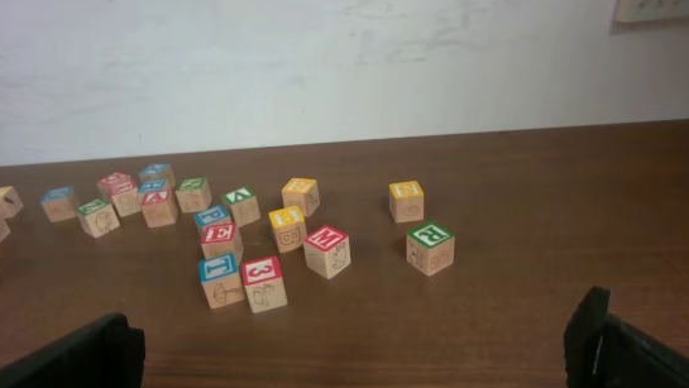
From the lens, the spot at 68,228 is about 18.7 in away.
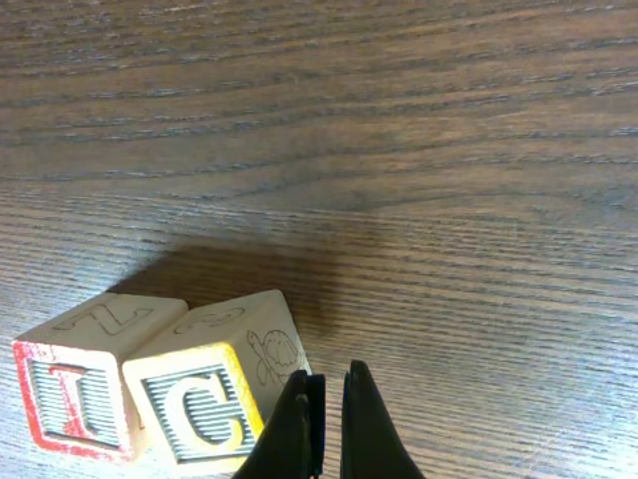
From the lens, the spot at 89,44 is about 4.3 in away.
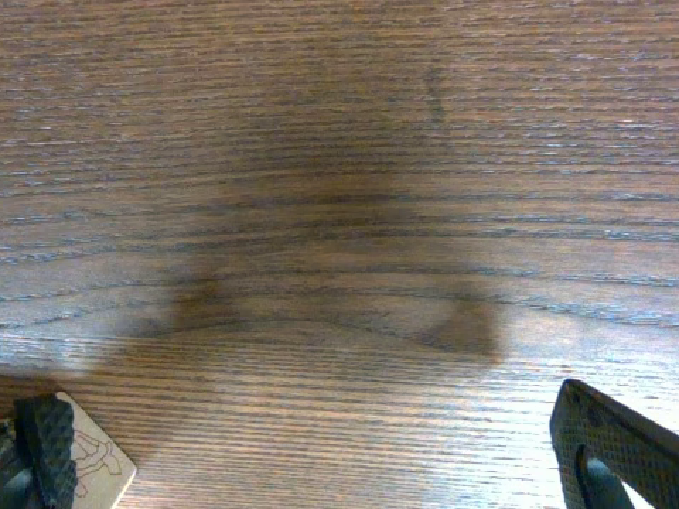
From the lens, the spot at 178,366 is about 4.5 in away.
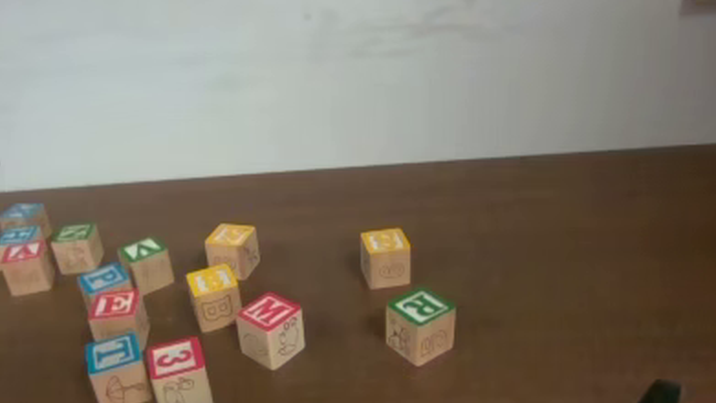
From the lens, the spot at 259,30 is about 22.1 in away.
